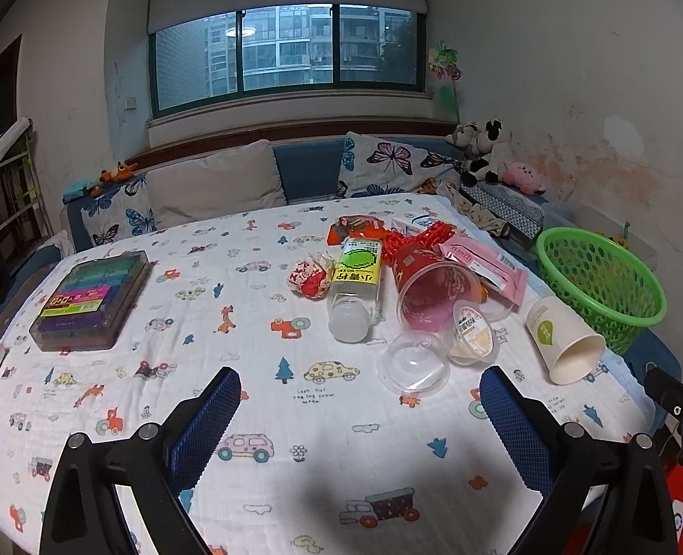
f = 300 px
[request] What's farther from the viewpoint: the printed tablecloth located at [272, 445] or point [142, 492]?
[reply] the printed tablecloth located at [272, 445]
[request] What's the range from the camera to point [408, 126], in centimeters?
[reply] roughly 156.5 cm
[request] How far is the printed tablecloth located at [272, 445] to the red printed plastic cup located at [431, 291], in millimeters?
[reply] roughly 258 mm
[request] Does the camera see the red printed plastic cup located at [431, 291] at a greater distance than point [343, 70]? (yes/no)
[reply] no
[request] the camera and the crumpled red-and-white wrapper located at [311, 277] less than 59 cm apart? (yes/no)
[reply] yes
